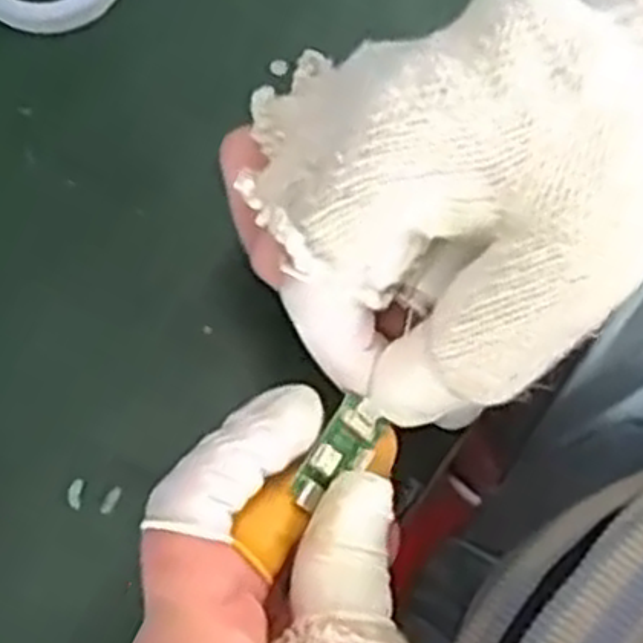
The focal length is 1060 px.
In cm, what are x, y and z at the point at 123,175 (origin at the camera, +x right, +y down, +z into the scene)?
(-6.9, -5.0, 36.4)

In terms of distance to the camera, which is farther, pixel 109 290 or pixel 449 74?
pixel 109 290

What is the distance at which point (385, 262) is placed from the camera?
246 mm

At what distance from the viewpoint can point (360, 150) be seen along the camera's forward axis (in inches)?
9.48

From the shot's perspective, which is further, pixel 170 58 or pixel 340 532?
pixel 170 58

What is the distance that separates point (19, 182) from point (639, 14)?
210mm

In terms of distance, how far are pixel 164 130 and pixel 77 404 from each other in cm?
10.0

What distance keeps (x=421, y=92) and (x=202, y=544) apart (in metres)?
0.112

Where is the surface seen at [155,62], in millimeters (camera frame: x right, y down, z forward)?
(-58, -90, 373)

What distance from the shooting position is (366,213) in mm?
240

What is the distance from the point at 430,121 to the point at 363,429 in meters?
0.078

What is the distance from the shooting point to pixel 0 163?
363mm

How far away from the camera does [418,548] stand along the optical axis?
49.8 cm

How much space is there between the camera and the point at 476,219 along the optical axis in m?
0.244

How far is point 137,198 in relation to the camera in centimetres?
36.2

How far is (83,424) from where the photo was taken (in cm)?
34.1

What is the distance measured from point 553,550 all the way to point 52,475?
0.184m

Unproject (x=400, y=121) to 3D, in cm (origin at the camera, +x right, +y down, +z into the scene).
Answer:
(1.7, -4.4, 23.8)

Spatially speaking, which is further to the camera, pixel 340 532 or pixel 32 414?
pixel 32 414

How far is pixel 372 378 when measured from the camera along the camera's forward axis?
262mm

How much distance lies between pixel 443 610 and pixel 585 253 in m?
0.243
